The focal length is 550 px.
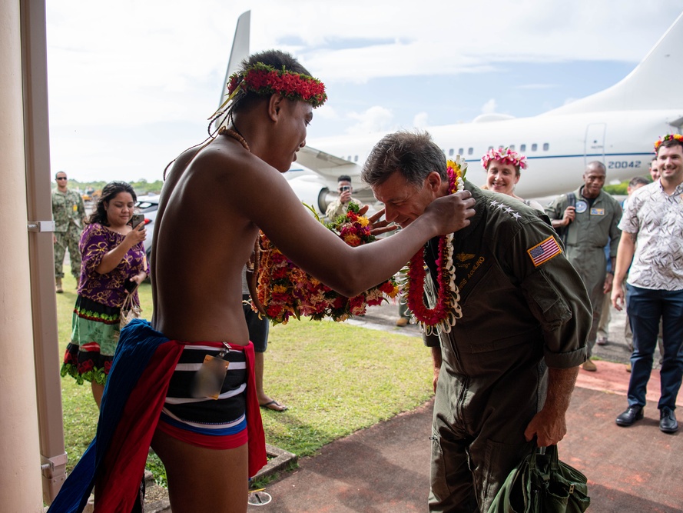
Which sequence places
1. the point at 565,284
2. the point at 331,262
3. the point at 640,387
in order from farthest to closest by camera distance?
the point at 640,387 → the point at 565,284 → the point at 331,262

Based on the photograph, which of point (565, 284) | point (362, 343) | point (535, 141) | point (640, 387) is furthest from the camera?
point (535, 141)

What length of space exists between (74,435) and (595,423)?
14.7ft

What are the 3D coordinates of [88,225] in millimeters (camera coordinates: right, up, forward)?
(-2096, 255, 4565)

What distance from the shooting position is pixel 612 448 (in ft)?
14.4

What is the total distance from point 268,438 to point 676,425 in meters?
3.49

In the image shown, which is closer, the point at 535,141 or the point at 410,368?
the point at 410,368

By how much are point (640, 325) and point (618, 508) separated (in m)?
1.95

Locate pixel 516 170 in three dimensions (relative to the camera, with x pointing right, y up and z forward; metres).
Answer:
(1.78, 0.88, 5.56)

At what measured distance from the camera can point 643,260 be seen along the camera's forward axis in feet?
16.1

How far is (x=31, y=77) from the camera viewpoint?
9.51ft

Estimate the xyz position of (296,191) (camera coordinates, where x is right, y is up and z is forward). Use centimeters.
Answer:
(-130, 191, 1598)

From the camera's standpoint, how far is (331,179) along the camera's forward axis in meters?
20.8

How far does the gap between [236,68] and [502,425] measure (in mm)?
1783

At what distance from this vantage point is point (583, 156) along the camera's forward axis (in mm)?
18679

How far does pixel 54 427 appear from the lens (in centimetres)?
321

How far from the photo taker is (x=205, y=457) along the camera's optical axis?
1726 mm

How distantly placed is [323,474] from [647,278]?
3.29 m

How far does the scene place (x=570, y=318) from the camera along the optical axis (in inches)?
80.7

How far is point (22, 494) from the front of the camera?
8.46ft

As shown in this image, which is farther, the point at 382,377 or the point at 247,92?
the point at 382,377

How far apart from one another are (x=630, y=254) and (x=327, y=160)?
14770 mm

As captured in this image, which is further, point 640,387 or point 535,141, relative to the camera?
point 535,141
